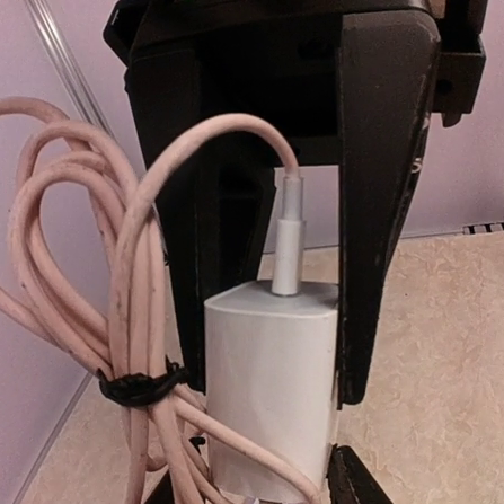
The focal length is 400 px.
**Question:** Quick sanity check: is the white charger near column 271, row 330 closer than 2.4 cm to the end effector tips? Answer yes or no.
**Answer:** no

